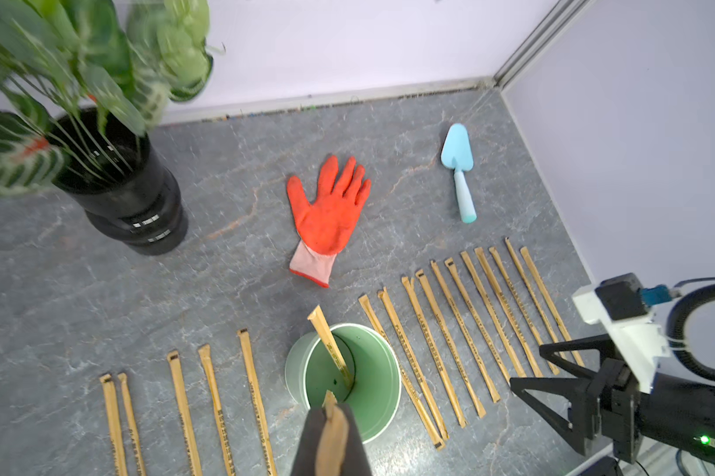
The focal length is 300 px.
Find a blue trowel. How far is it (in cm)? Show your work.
Position in the image: (456, 154)
Endpoints: (450, 126), (469, 223)
Size in pixels = √((469 - 450)² + (223 - 126)²) = 99 px
Physical size ≈ 19.7 cm
Depth = focal length × physical size / size in pixels = 300 × 19.7 / 99 = 59.7 cm
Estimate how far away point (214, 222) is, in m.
0.46
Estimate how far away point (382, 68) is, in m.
0.58
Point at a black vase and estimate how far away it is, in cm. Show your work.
Position in the image: (132, 205)
Endpoints: (85, 212), (151, 151)
Size in pixels = √((151 - 85)² + (212 - 151)²) = 90 px
Physical size ≈ 9.0 cm
Depth = focal length × physical size / size in pixels = 300 × 9.0 / 90 = 30.0 cm
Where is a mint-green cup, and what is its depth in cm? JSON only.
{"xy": [377, 376], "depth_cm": 35.9}
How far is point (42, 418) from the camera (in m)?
0.35
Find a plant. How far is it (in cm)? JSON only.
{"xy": [53, 48], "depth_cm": 19.9}
